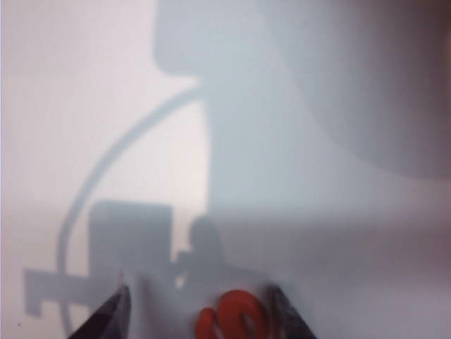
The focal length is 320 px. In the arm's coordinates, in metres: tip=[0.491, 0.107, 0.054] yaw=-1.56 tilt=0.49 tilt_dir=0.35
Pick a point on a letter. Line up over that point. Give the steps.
Letter: at (229, 318)
Going straight down, the gripper lands at: (209, 278)
Offset right in the image: about 0.007 m
Offset up in the image: about -0.011 m
Image right, in the arm's axes = (cos(yaw), sin(yaw)) = (cos(-1.56), sin(-1.56)) = (0.011, -1.000)
Image up, in the arm's axes = (-sin(yaw), cos(yaw)) = (1.000, 0.011)
Move = offset right * image right + offset up * image up = 0.007 * (0.011, -1.000) + (-0.011) * (1.000, 0.011) = (-0.011, -0.007) m
Goal = tip + move = (0.491, 0.107) + (-0.011, -0.007) = (0.480, 0.100) m
Length of the move = sqrt((-0.011)^2 + (-0.007)^2) = 0.013 m
Lined up before the move (within 0.02 m)? 0.013 < 0.02, so yes
